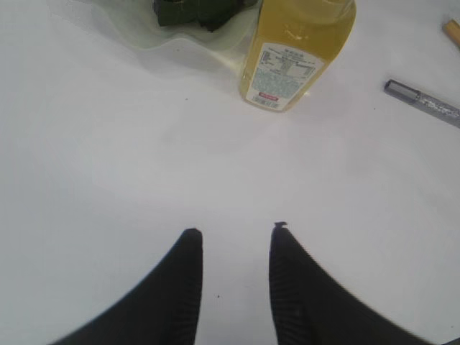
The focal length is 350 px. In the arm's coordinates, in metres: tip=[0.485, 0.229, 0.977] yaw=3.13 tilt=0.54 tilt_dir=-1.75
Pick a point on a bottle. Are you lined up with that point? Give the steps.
Bottle: at (300, 35)
Going straight down, the gripper lands at: (211, 231)
Gap right in the picture ≈ 0.048 m
Gap up in the picture ≈ 0.124 m
Picture right, in the arm's axes = (cos(yaw), sin(yaw)) = (cos(3.13), sin(3.13)) = (-1.000, 0.012)
Picture up, in the arm's axes = (-sin(yaw), cos(yaw)) = (-0.012, -1.000)
Move = gap right * picture right + gap up * picture up = 0.048 * (-1.000, 0.012) + 0.124 * (-0.012, -1.000) = (-0.049, -0.123) m
Goal = tip + move = (0.485, 0.229) + (-0.049, -0.123) = (0.436, 0.106) m
Length of the move = sqrt((-0.049)^2 + (-0.123)^2) = 0.132 m
Lined up (within 0.02 m)? 0.132 >= 0.02, so no
